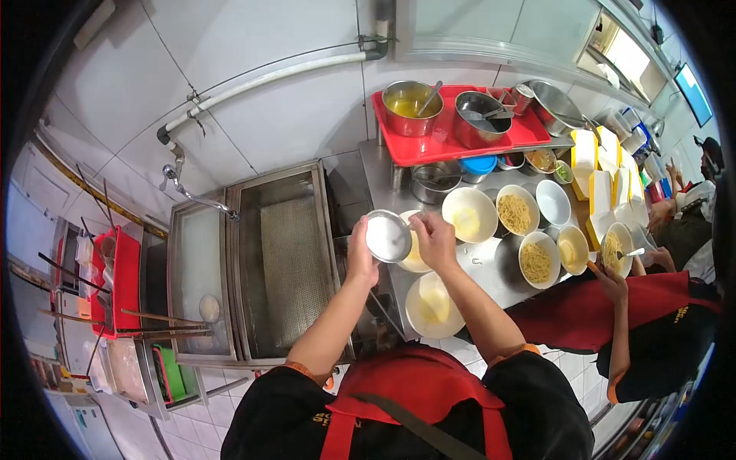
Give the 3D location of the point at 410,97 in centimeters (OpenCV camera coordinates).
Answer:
(9.8, -32.5, 51.1)

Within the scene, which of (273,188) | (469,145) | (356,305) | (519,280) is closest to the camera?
(356,305)

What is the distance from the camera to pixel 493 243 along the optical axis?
596mm

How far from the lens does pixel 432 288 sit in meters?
0.547

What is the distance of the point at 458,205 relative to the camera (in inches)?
24.09

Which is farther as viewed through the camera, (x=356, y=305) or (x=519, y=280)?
(x=519, y=280)

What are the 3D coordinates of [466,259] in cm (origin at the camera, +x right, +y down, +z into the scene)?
(25.4, 8.0, 58.5)

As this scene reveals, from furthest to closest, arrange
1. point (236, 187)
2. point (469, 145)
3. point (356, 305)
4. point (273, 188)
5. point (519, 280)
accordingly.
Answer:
1. point (273, 188)
2. point (236, 187)
3. point (519, 280)
4. point (469, 145)
5. point (356, 305)

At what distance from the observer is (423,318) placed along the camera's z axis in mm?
524

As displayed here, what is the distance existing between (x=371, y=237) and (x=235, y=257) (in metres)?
0.433

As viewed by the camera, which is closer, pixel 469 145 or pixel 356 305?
pixel 356 305

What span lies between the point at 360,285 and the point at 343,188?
669 mm

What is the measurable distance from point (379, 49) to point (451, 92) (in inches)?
9.66

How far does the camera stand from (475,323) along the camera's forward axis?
37.6 cm

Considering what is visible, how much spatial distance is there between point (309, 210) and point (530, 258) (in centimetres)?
71.1

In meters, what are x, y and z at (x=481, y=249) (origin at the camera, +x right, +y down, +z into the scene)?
(0.301, 0.055, 0.591)

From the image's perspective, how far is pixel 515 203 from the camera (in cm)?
58.7

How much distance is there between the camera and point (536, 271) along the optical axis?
524 mm

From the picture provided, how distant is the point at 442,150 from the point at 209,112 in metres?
0.620

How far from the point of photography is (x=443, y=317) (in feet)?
1.753

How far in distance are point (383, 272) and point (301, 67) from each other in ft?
2.025

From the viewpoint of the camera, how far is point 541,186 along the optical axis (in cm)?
59.6

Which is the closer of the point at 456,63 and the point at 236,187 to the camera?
the point at 456,63
